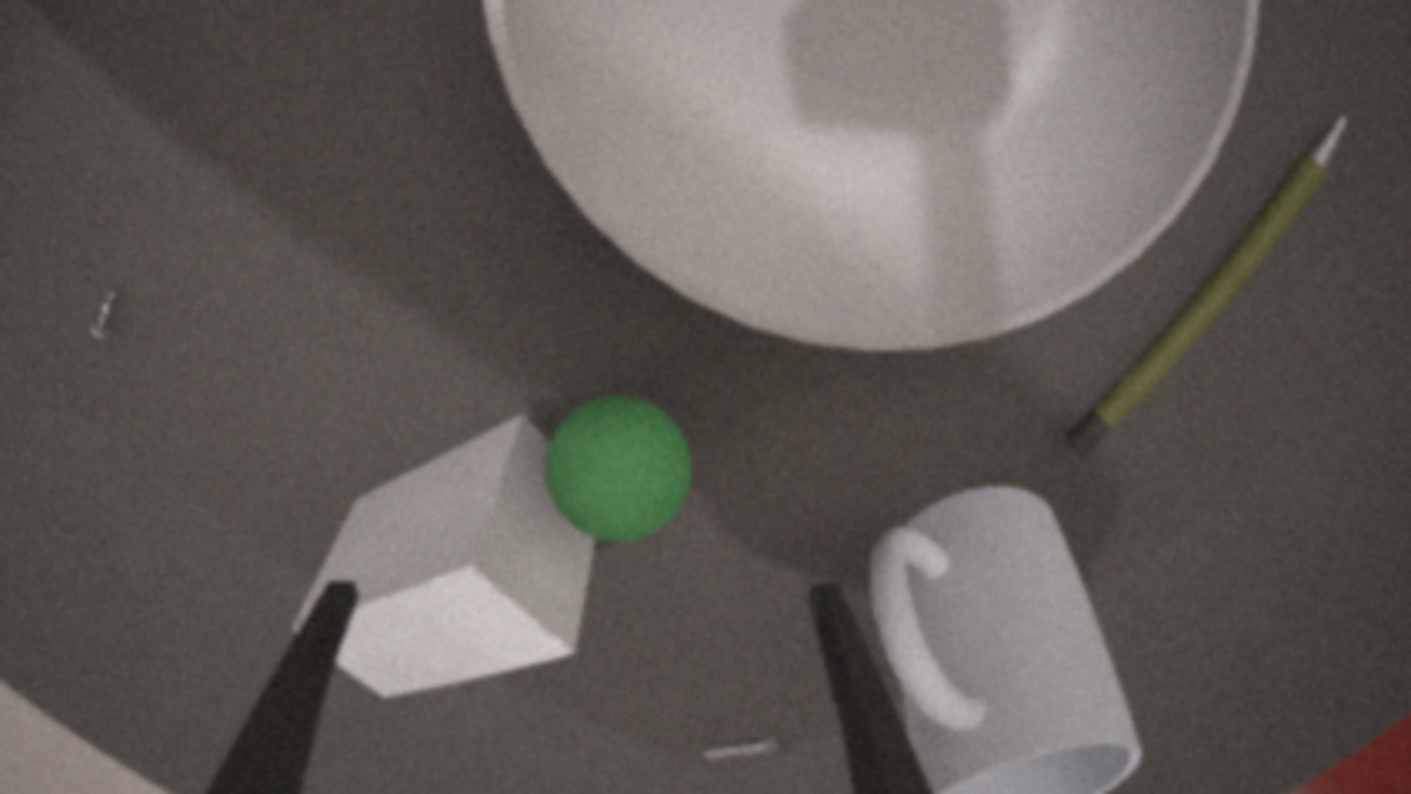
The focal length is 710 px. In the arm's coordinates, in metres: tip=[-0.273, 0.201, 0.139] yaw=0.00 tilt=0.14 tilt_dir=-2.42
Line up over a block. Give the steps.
Block: pixel (458, 568)
Spot straight below the gripper: (625, 348)
Gap right in the image ≈ -0.035 m
Gap up in the image ≈ -0.028 m
Image right, in the arm's axes = (cos(yaw), sin(yaw)) = (cos(0.00), sin(0.00)) = (1.000, 0.000)
Image up, in the arm's axes = (-sin(yaw), cos(yaw)) = (0.000, 1.000)
Move = gap right * image right + gap up * image up = -0.035 * (1.000, 0.000) + (-0.028) * (0.000, 1.000) = (-0.035, -0.028) m
Goal = tip + move = (-0.273, 0.201) + (-0.035, -0.028) = (-0.308, 0.173) m
Length of the move = sqrt((-0.035)^2 + (-0.028)^2) = 0.045 m
Lined up to begin with (within 0.02 m)? 0.045 >= 0.02, so no
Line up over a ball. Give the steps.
Ball: pixel (618, 468)
Spot straight below the gripper: (625, 348)
Gap right in the image ≈ 0.002 m
Gap up in the image ≈ -0.013 m
Image right, in the arm's axes = (cos(yaw), sin(yaw)) = (cos(0.00), sin(0.00)) = (1.000, 0.000)
Image up, in the arm's axes = (-sin(yaw), cos(yaw)) = (0.000, 1.000)
Move = gap right * image right + gap up * image up = 0.002 * (1.000, 0.000) + (-0.013) * (0.000, 1.000) = (0.002, -0.013) m
Goal = tip + move = (-0.273, 0.201) + (0.002, -0.013) = (-0.271, 0.188) m
Length of the move = sqrt(0.002^2 + (-0.013)^2) = 0.013 m
Lined up to begin with (within 0.02 m)? 0.013 < 0.02, so yes
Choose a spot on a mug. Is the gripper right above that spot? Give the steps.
Mug: pixel (1005, 658)
Spot straight below the gripper: (625, 348)
Gap right in the image ≈ 0.108 m
Gap up in the image ≈ -0.051 m
Image right, in the arm's axes = (cos(yaw), sin(yaw)) = (cos(0.00), sin(0.00)) = (1.000, 0.000)
Image up, in the arm's axes = (-sin(yaw), cos(yaw)) = (0.000, 1.000)
Move = gap right * image right + gap up * image up = 0.108 * (1.000, 0.000) + (-0.051) * (0.000, 1.000) = (0.108, -0.051) m
Goal = tip + move = (-0.273, 0.201) + (0.108, -0.051) = (-0.165, 0.150) m
Length of the move = sqrt(0.108^2 + (-0.051)^2) = 0.119 m
Lined up (within 0.02 m)? 0.119 >= 0.02, so no
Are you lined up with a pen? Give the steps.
Pen: pixel (1209, 295)
Spot straight below the gripper: (625, 348)
Gap right in the image ≈ 0.168 m
Gap up in the image ≈ 0.032 m
Image right, in the arm's axes = (cos(yaw), sin(yaw)) = (cos(0.00), sin(0.00)) = (1.000, 0.000)
Image up, in the arm's axes = (-sin(yaw), cos(yaw)) = (0.000, 1.000)
Move = gap right * image right + gap up * image up = 0.168 * (1.000, 0.000) + 0.032 * (0.000, 1.000) = (0.168, 0.032) m
Goal = tip + move = (-0.273, 0.201) + (0.168, 0.032) = (-0.105, 0.233) m
Length of the move = sqrt(0.168^2 + 0.032^2) = 0.171 m
Lined up (within 0.02 m)? 0.171 >= 0.02, so no
